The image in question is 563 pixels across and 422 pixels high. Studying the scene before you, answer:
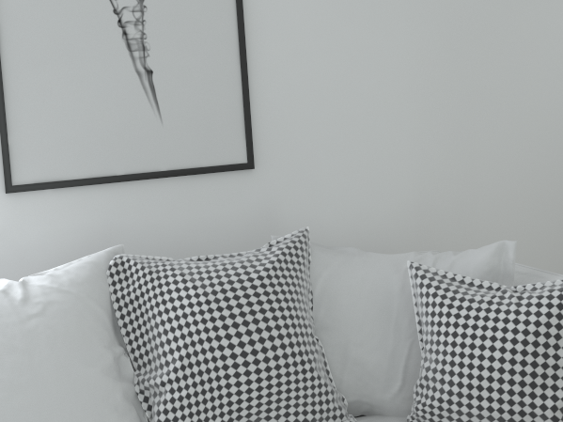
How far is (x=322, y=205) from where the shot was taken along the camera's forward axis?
2577 millimetres

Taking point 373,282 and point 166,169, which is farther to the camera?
point 166,169

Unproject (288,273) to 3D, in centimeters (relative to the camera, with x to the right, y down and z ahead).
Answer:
(1, 15, 205)

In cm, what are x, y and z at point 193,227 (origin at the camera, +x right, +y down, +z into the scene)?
(-26, 5, 243)

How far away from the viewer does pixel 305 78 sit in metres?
2.52

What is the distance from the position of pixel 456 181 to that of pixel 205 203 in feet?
2.76

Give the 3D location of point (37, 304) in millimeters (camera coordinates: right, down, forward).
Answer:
(-553, 214, 1865)

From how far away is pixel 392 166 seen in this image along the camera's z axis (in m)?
2.65

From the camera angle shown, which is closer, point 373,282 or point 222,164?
point 373,282

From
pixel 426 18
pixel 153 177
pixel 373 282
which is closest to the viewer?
pixel 373 282

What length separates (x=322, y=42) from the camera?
2524mm

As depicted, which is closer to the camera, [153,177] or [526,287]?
[526,287]

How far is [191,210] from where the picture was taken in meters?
2.43

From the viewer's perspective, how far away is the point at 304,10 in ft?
8.17

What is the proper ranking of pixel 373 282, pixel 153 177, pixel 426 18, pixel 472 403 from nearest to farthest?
pixel 472 403
pixel 373 282
pixel 153 177
pixel 426 18

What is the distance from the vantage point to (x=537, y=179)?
112 inches

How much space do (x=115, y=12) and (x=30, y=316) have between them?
0.91 m

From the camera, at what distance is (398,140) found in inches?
104

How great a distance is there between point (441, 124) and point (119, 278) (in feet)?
4.01

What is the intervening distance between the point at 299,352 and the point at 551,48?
1.49m

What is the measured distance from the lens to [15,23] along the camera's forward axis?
7.16 feet

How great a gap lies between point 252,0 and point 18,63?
2.31 feet

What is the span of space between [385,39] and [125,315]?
122cm
